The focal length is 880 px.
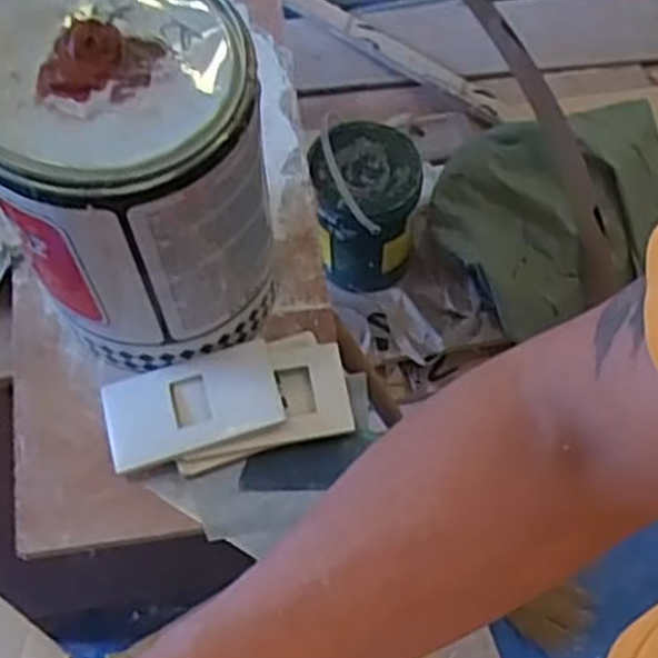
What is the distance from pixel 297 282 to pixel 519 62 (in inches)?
23.87

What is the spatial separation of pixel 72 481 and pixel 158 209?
0.21 metres

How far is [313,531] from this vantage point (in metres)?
0.37

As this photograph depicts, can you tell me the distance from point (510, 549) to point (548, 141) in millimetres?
1046

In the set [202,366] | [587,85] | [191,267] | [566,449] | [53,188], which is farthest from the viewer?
[587,85]

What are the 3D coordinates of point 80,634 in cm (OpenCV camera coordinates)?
(-37.0, 45.5, 130.5)

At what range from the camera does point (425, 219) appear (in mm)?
1501

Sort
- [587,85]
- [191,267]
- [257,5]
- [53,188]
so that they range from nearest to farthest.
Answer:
1. [53,188]
2. [191,267]
3. [257,5]
4. [587,85]

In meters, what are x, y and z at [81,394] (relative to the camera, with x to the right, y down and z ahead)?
(-0.172, 0.048, 0.638)

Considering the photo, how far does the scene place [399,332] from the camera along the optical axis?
1394 mm

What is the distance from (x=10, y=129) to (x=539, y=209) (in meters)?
0.97

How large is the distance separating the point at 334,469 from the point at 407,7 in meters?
1.66

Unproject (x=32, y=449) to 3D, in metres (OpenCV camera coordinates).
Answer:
(-0.196, 0.082, 0.604)

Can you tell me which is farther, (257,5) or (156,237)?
(257,5)

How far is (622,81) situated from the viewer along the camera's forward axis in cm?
186.3

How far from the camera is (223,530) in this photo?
22.73 inches

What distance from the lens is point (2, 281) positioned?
680mm

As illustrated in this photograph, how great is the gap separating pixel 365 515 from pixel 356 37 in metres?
1.55

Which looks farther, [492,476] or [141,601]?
[141,601]

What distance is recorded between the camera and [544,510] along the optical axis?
345 millimetres

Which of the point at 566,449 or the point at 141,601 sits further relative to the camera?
the point at 141,601

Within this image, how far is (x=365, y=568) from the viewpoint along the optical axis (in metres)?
0.35

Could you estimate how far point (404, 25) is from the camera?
1.97 meters
